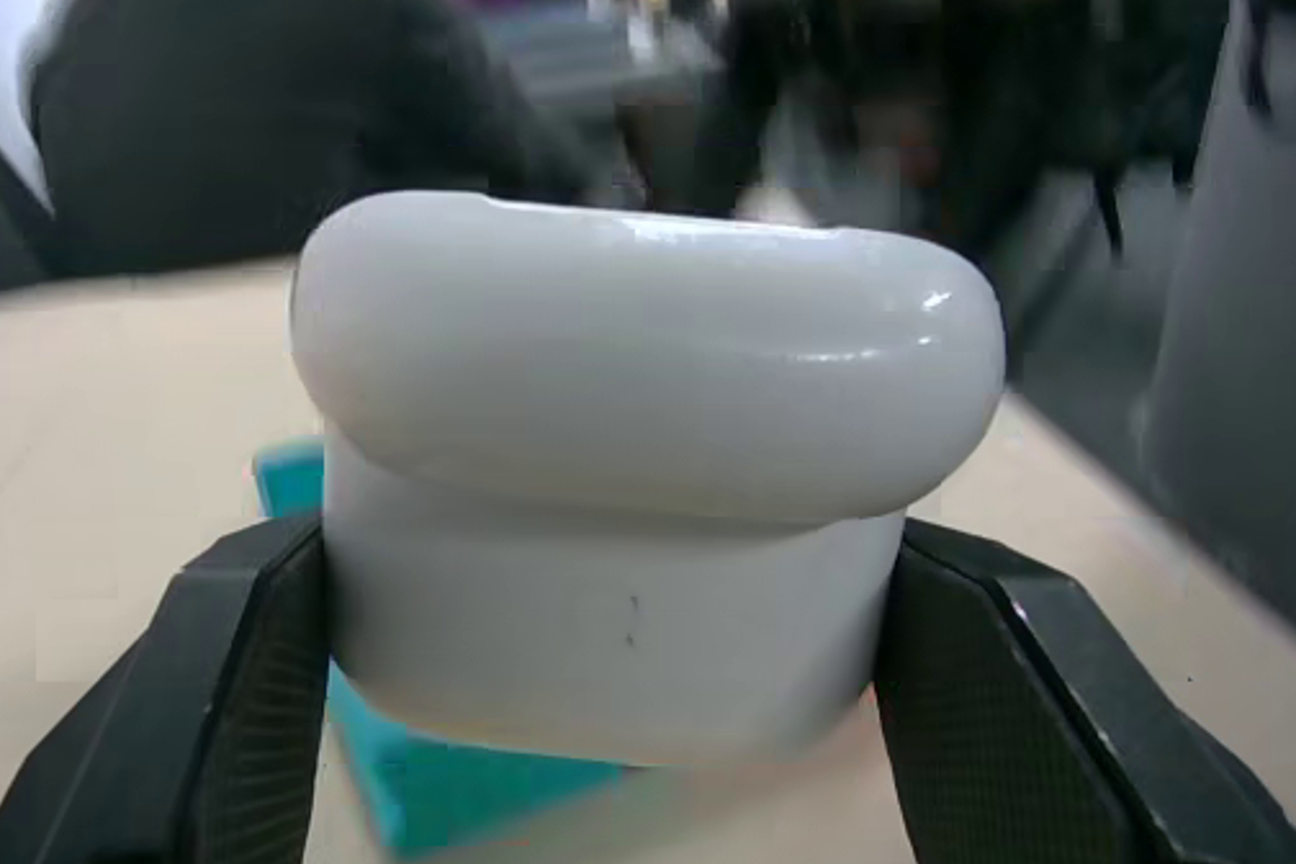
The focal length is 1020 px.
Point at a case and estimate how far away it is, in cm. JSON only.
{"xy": [644, 479], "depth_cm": 7.7}
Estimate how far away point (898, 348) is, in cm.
7.5
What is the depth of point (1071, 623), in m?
0.072
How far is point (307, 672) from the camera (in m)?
0.087
